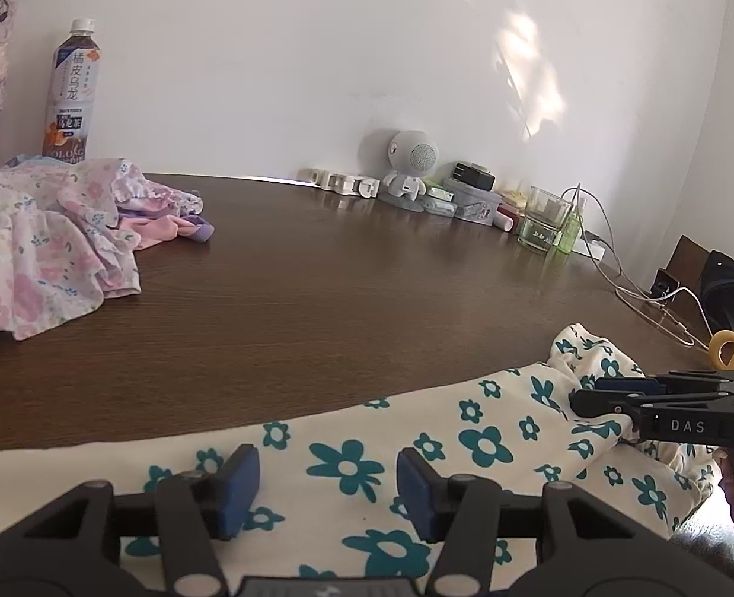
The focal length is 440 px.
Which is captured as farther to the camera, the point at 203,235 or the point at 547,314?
the point at 547,314

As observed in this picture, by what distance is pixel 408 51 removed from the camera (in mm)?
655

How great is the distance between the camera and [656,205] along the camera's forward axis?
1256 millimetres

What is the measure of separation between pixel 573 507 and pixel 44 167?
0.49 meters

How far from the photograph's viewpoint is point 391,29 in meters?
0.62

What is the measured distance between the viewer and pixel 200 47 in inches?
19.81

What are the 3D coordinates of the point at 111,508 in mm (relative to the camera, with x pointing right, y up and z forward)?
(-54, -44, 74)

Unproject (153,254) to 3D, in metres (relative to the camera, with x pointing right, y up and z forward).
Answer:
(-0.164, 0.038, 0.315)

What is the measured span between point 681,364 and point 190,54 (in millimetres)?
780

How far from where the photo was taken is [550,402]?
250mm

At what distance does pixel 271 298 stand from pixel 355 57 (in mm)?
500

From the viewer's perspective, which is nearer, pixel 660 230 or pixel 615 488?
pixel 615 488

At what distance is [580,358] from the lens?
332 millimetres

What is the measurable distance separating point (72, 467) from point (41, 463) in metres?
0.01

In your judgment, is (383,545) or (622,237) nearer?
(383,545)

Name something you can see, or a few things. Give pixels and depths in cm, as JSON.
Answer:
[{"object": "cream garment", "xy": [359, 458], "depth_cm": 16.9}, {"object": "table", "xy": [329, 292], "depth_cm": 33.9}]

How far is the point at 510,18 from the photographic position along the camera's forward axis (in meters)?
0.70

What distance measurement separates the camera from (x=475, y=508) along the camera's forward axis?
83 mm
